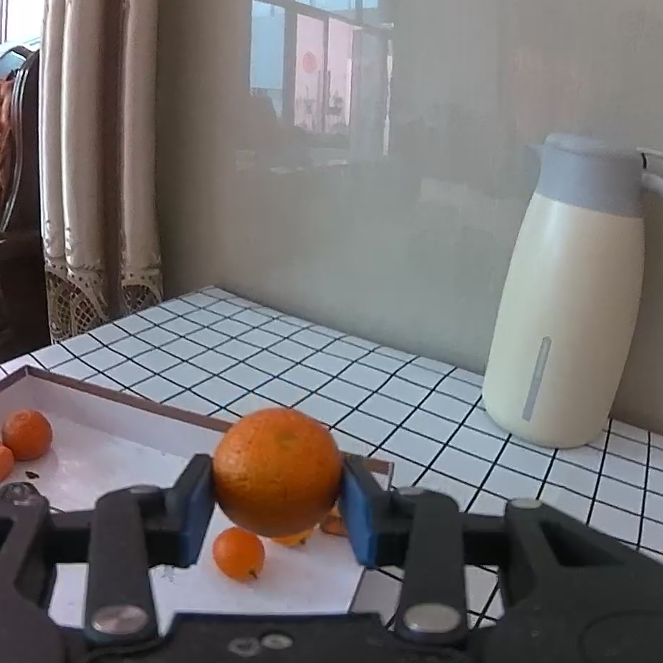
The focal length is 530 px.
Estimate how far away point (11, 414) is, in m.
0.422
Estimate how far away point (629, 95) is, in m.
0.386
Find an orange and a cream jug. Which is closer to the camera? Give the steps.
Orange: pixel (277, 463), depth: about 12.3 cm
Cream jug: pixel (570, 300), depth: about 38.6 cm
Depths: 12.3 < 38.6
Closer to the camera: orange
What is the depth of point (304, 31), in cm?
57.5
